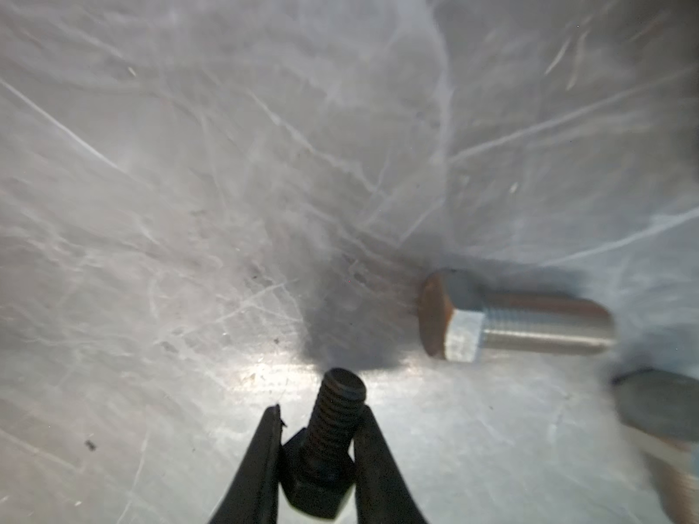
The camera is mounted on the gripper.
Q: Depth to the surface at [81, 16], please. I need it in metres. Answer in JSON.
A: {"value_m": 0.086}
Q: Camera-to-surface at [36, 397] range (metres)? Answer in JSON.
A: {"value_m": 0.127}
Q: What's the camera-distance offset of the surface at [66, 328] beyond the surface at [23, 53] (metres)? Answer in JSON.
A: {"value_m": 0.027}
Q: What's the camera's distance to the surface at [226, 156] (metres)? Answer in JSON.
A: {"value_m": 0.095}
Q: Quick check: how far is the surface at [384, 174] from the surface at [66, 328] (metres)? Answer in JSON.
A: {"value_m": 0.146}
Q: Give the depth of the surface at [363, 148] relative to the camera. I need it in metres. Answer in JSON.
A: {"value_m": 0.093}
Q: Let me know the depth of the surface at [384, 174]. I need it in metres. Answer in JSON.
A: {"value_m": 0.095}
